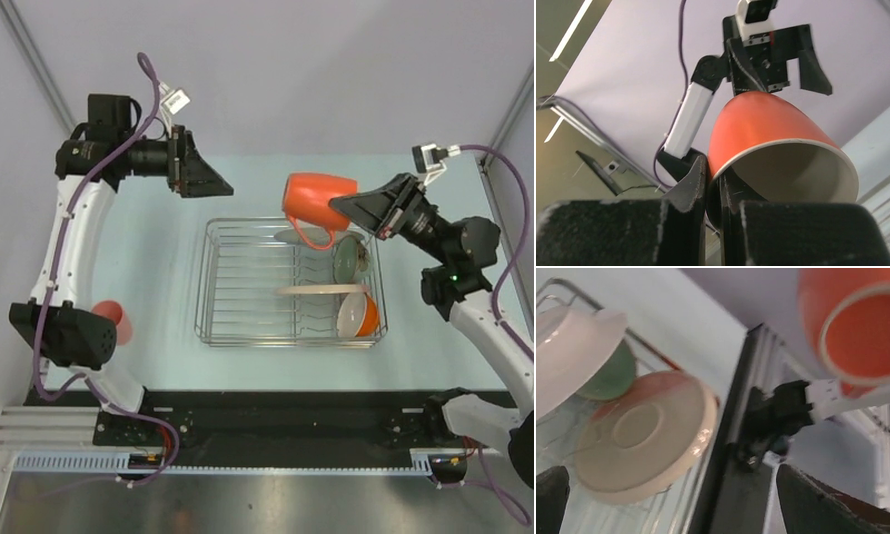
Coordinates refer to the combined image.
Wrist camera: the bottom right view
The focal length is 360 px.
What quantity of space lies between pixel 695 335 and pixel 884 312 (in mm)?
585

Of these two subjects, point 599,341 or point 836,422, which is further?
point 836,422

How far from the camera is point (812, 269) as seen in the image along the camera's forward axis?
24.9cm

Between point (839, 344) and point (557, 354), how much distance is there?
26.3 centimetres

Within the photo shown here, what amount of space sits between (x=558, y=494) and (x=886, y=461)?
3.834 ft

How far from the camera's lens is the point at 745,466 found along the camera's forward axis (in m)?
0.71

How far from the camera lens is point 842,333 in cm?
23.6

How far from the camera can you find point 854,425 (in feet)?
3.57

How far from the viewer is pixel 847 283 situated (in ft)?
0.74

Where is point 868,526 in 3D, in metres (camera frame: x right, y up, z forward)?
(0.036, -0.029, 0.085)

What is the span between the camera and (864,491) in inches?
38.55

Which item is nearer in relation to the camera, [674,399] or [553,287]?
[674,399]

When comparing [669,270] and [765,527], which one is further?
[669,270]

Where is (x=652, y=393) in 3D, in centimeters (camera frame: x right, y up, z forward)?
(-8.2, 1.0, 48.6)

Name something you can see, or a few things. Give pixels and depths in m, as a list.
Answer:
- white shallow bowl (547,368): 0.349 m

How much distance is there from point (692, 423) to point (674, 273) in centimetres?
51.5

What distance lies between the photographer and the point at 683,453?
394 mm

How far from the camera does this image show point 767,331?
97.0cm
